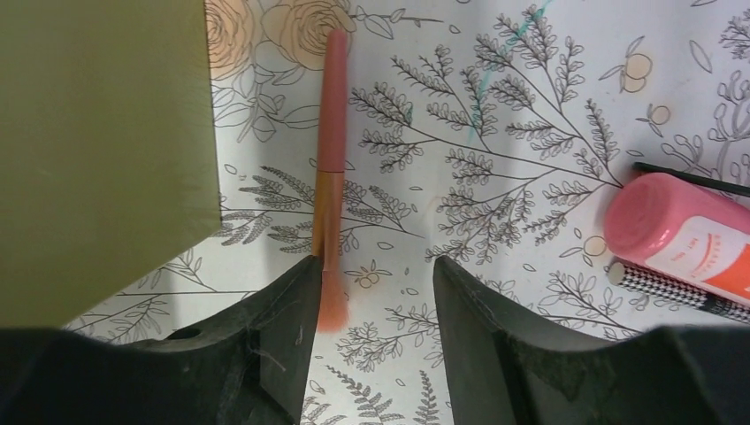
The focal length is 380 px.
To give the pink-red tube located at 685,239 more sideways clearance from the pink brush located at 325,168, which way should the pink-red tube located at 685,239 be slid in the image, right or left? right
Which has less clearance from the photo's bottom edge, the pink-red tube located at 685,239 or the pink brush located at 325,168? the pink-red tube
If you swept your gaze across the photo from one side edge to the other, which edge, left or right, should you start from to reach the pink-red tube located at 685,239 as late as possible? left
